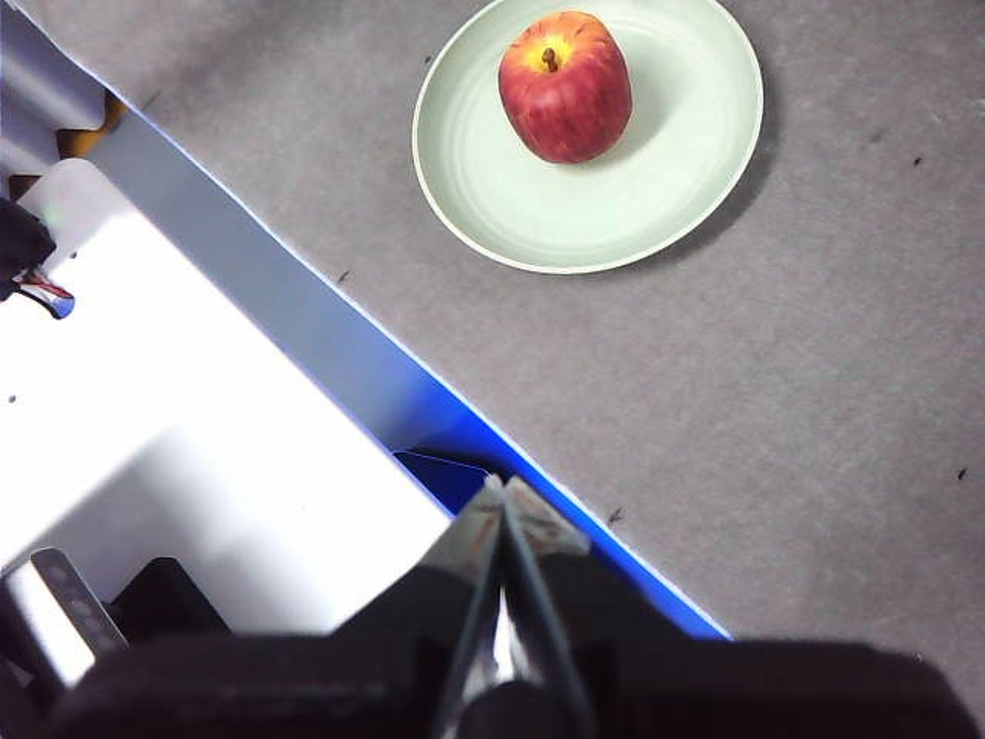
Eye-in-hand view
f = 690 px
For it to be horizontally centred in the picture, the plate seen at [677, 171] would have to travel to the left.
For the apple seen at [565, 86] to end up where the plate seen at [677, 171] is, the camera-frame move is 6.8cm to the right, 3.2cm down and 3.9cm forward.
